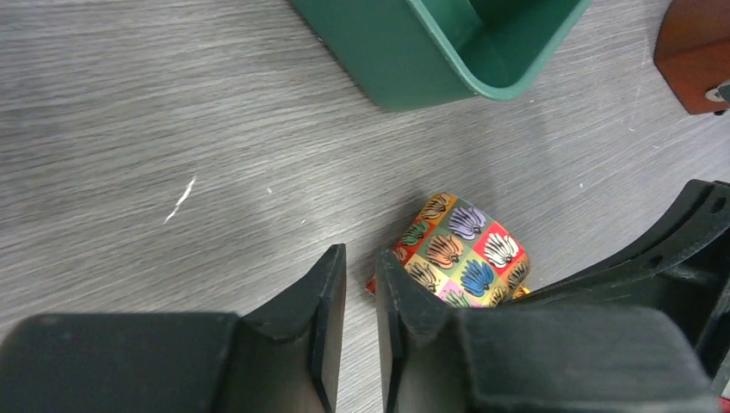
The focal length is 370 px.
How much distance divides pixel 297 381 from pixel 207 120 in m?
0.155

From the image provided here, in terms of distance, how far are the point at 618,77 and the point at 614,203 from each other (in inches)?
4.66

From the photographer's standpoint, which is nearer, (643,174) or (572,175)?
(572,175)

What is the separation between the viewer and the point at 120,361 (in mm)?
31

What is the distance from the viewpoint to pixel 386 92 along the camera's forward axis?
197 millimetres

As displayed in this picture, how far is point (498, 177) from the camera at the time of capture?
273 mm

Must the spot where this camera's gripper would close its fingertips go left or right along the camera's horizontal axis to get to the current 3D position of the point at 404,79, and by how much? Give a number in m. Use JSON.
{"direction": "right", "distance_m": 0.022}

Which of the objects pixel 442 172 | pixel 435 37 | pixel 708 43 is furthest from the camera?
pixel 708 43

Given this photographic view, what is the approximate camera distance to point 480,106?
0.864 ft

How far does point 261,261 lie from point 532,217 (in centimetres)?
21.1

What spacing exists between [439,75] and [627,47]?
1.003 feet

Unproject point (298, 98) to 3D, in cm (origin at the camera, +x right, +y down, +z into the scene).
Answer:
(-3.6, -5.9, 20.1)

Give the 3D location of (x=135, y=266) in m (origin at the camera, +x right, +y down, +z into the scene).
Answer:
(-0.104, 0.027, 0.167)

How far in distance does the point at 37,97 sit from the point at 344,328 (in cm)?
18.0

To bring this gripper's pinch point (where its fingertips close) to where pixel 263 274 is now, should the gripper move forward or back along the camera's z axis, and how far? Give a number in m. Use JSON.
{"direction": "forward", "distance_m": 0.045}

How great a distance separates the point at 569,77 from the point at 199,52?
286mm

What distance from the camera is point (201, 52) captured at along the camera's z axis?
0.583 feet

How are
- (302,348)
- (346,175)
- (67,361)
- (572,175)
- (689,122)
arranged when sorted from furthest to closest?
(689,122) > (572,175) > (346,175) > (302,348) > (67,361)

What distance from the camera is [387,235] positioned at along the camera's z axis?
0.229 metres

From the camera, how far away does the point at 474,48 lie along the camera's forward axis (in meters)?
0.236

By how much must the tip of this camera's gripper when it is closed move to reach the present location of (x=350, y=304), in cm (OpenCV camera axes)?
(-0.5, 3.9, 6.9)

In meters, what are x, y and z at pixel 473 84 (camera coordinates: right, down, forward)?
(0.043, -0.048, 0.146)

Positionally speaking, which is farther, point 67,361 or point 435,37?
point 435,37

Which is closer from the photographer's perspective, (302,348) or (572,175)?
(302,348)

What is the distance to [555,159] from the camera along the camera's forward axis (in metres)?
0.303

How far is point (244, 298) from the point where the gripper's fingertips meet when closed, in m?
0.077

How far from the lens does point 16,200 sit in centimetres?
14.7
